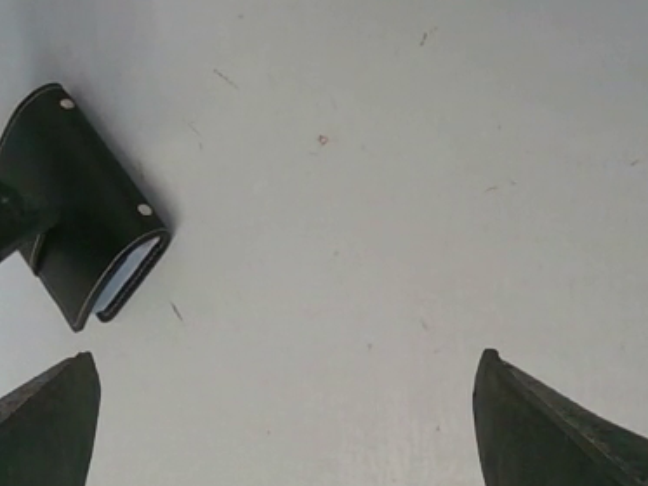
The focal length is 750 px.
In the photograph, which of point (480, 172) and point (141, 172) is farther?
point (141, 172)

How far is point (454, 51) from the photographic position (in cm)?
28.0

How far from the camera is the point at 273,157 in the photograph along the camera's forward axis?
1.067 ft

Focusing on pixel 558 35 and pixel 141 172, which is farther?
pixel 141 172

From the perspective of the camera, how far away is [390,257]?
0.985 feet

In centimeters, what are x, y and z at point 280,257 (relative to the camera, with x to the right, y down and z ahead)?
(-1.9, 0.7, 32.8)

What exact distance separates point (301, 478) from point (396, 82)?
17.7 cm

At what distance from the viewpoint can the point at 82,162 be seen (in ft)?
1.195

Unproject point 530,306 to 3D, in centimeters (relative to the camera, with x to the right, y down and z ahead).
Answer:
(7.4, 2.3, 27.2)

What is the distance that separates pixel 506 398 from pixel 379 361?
7.13 inches

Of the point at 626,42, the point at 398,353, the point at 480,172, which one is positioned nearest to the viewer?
the point at 626,42

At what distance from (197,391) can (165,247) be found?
0.236ft

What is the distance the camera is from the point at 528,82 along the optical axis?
26.6 centimetres

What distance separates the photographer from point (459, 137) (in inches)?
11.08

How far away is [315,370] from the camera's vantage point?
1.063ft

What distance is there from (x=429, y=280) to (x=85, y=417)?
0.582 feet

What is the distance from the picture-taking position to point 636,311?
25.4 cm

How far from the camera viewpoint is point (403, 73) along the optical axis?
0.290m

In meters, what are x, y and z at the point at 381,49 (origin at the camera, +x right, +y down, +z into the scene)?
(0.022, -0.074, 0.295)

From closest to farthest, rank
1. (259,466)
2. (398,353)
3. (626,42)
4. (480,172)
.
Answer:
1. (626,42)
2. (480,172)
3. (398,353)
4. (259,466)

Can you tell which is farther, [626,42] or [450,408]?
[450,408]

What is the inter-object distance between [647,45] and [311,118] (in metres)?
0.128

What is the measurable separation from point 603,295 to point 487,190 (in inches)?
2.17
